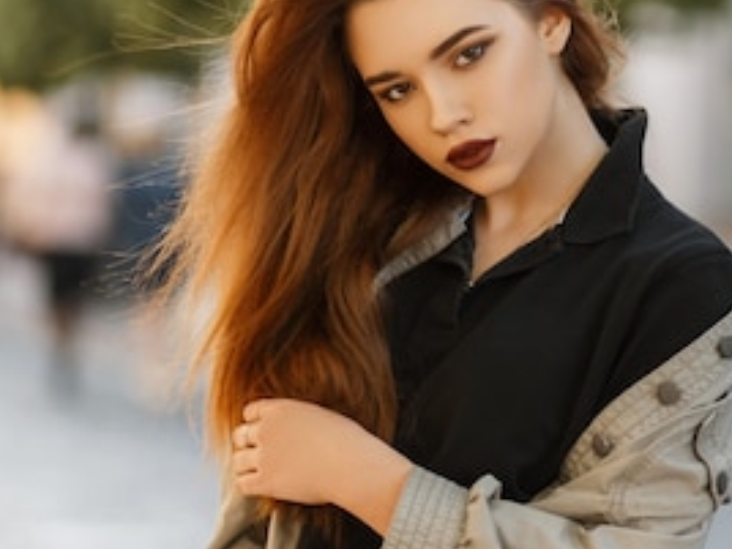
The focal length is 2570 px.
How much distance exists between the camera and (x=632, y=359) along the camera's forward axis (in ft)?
7.20

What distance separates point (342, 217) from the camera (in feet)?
7.90

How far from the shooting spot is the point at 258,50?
7.82 ft

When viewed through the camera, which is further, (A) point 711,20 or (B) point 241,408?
(A) point 711,20

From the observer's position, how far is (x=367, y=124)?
2442 mm

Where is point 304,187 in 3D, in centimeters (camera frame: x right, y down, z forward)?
(-6, -8, 241)

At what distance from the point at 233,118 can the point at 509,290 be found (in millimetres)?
358

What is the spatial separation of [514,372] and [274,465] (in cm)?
23

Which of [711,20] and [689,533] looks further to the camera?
[711,20]

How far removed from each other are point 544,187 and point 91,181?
15.5 metres

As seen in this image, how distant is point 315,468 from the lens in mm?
2240

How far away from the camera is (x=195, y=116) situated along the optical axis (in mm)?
2755

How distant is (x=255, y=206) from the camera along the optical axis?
2416 mm

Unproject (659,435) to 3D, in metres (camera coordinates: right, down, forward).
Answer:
(0.25, 0.14, 2.17)

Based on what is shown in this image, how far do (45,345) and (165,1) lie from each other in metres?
3.24

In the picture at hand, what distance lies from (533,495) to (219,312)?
0.37 m

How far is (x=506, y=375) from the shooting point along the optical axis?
2.22m

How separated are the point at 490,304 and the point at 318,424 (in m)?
0.19

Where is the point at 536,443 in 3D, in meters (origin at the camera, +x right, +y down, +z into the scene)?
(0.15, 0.15, 2.23)

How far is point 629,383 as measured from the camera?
2192 millimetres

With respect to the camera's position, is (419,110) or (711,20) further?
(711,20)
